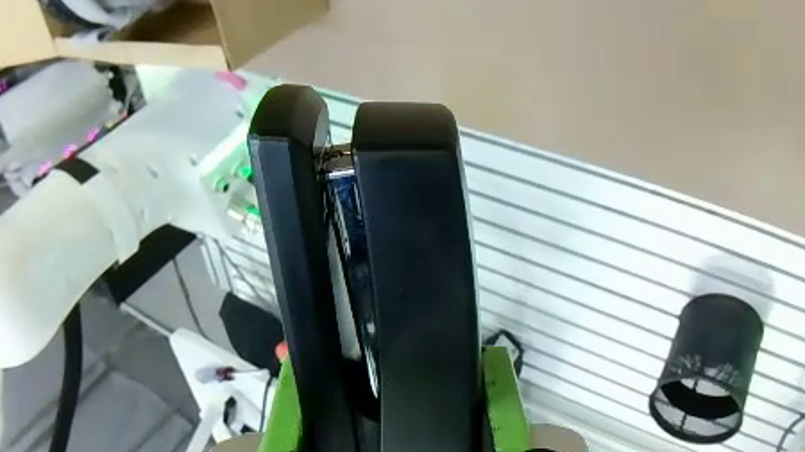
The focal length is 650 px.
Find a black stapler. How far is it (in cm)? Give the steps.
Location: (385, 342)
Opposite edges: (287, 339), (476, 310)
Apparent size = √((476 − 287)² + (339 − 310)²) = 191 px
Physical size ≈ 3.5 cm
Depth = focal length × physical size / apparent size = 650 × 3.5 / 191 = 11.9 cm
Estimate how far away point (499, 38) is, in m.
0.32
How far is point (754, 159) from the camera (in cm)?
27.4
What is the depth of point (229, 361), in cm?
88.2
